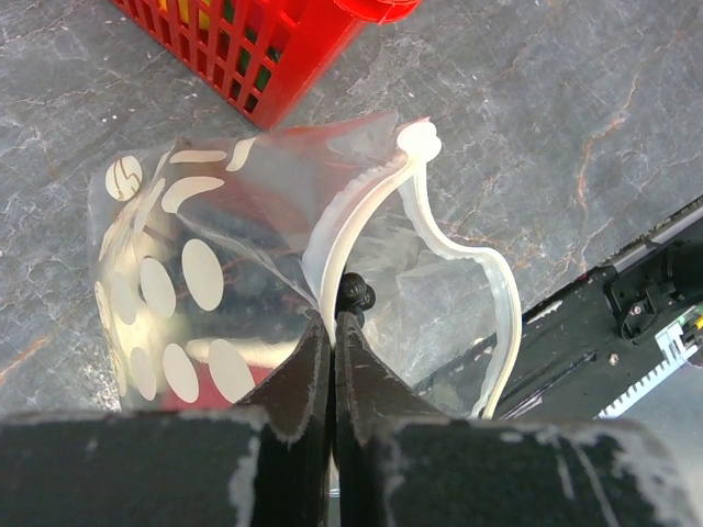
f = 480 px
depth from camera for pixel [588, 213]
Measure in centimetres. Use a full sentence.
The distance from the camera to pixel [588, 213] is 48.1 cm.

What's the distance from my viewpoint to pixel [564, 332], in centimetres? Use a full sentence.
The z-distance from the camera to pixel [564, 332] is 45.3 cm.

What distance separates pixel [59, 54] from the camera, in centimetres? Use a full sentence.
The depth of pixel [59, 54] is 33.4 cm.

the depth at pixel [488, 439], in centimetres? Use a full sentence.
Pixel [488, 439] sits 3.3 cm from the camera.

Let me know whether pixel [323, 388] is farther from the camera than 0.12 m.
No.

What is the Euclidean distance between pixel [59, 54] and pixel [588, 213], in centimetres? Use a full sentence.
The distance from pixel [59, 54] to pixel [588, 213] is 48.2 cm.

